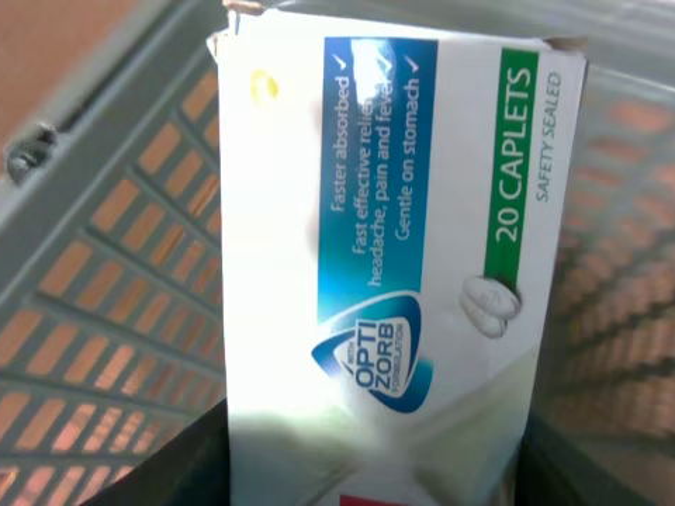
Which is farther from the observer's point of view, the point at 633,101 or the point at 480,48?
the point at 633,101

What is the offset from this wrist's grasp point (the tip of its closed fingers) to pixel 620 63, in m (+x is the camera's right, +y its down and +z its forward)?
(0.111, -0.112, 0.084)

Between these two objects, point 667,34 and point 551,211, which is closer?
point 551,211

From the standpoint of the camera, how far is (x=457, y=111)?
6.6 centimetres

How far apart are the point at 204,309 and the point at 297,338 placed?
215 millimetres

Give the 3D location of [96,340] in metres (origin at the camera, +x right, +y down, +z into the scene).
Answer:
(-0.111, 0.041, 0.218)

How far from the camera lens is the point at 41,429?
213mm

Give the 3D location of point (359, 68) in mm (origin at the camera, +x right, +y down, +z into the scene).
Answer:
(3, -27, 66)

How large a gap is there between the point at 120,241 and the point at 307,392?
0.516 feet

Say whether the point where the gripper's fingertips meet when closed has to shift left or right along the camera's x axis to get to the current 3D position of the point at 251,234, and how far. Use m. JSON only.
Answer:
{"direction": "left", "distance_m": 0.018}

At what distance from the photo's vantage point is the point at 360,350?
7.3cm

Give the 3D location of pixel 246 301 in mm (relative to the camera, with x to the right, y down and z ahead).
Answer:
(-14, 8, 74)

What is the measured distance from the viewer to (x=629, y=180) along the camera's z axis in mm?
215

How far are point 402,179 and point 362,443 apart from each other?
0.145ft

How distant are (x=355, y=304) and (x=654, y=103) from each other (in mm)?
187

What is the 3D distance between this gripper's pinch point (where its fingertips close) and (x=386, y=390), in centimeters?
2.5

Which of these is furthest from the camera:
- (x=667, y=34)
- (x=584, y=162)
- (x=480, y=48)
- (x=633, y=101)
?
(x=584, y=162)

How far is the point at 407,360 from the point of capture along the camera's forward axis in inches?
2.85

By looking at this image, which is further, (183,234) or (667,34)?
(183,234)

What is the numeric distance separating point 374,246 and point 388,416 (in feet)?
0.093

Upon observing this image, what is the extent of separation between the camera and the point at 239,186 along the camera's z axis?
71 mm

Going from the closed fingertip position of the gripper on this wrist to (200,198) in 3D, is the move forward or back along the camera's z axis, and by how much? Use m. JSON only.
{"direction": "forward", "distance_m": 0.137}

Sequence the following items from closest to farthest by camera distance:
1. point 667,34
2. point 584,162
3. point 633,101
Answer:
point 667,34, point 633,101, point 584,162

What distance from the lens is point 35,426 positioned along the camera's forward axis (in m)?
0.209

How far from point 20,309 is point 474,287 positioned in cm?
17.8

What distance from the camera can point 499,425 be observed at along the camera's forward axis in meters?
0.074

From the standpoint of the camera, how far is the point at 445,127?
0.218 feet
